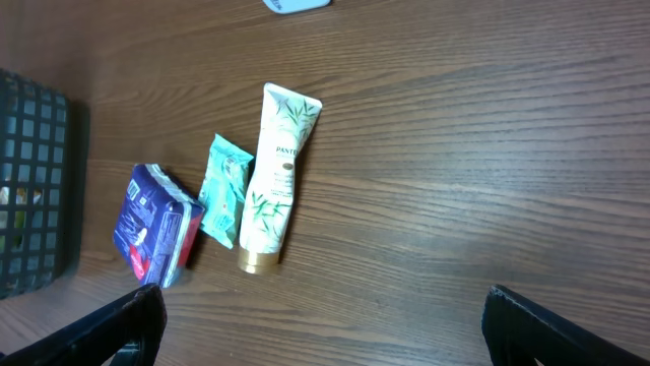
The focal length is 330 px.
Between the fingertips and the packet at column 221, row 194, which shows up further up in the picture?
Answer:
the packet at column 221, row 194
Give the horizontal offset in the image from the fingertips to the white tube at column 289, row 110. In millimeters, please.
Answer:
37 millimeters to the left
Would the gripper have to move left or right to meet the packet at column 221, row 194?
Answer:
left
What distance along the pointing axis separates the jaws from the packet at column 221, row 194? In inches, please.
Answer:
12.1 inches
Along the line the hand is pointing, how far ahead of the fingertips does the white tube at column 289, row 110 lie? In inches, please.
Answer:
11.6 inches
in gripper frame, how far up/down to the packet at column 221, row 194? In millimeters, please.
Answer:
121 millimeters down
